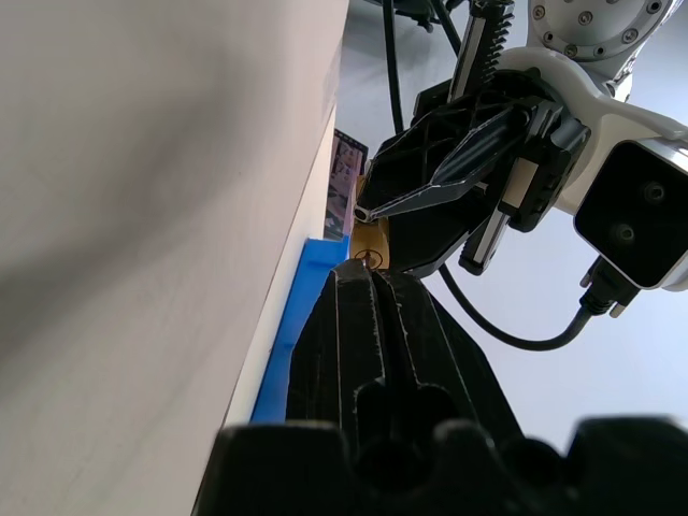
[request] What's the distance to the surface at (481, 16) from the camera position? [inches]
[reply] roughly 5.3in
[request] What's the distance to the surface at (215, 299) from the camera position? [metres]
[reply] roughly 0.253m
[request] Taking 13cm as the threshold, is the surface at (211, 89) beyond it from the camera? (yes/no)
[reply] yes
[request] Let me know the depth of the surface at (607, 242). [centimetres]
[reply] roughly 15.3cm
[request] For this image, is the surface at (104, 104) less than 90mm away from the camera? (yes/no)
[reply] no
